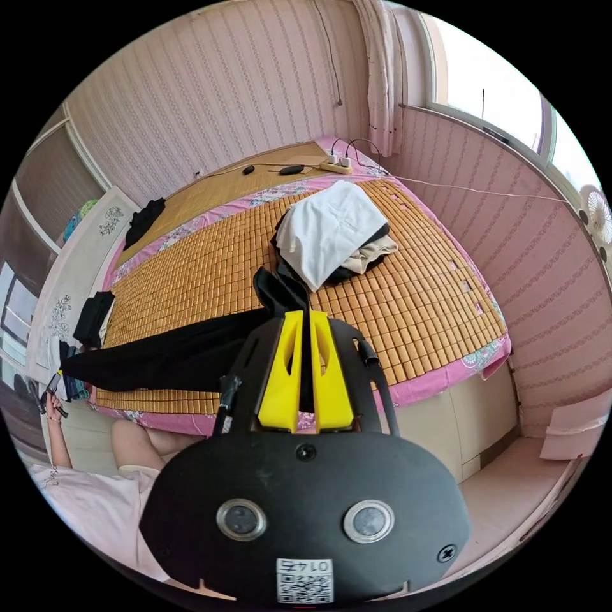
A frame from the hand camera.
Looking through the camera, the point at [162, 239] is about 82.4 cm away.
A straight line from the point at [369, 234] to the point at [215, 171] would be 159.8 cm long.
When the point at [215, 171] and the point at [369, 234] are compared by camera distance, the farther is the point at [215, 171].
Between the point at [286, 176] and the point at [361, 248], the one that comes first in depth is the point at [361, 248].
